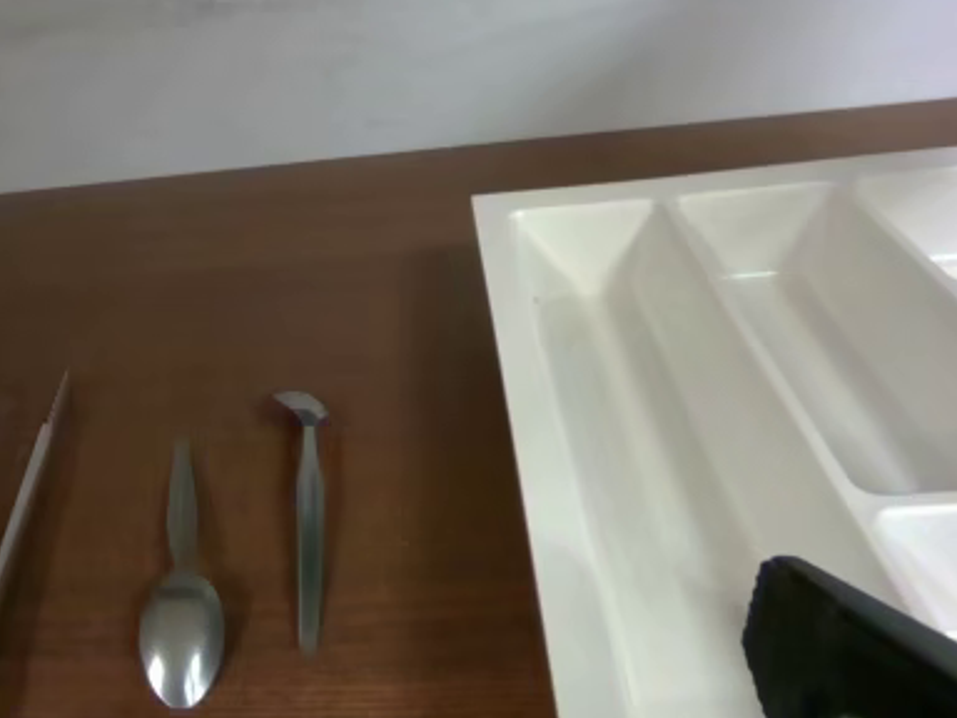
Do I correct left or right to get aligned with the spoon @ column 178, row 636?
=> Hmm, left.
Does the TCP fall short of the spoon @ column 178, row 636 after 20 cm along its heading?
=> no
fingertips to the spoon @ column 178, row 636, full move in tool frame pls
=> Move 6.2 cm left, 13.4 cm down and 11.7 cm forward.
